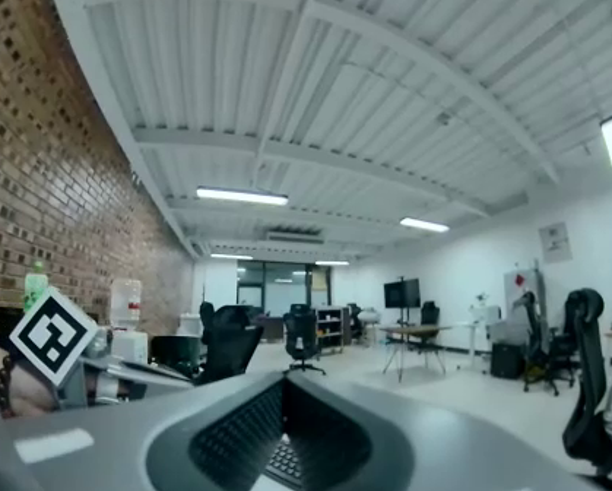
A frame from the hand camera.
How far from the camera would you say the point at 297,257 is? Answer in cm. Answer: Around 529 cm.
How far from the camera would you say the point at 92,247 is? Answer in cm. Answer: Around 121 cm.
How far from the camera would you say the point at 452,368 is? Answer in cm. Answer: Around 284 cm.
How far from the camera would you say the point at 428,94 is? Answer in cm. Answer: Around 170 cm.
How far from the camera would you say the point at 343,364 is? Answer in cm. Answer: Around 354 cm.
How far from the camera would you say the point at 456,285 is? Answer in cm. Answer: Around 406 cm.
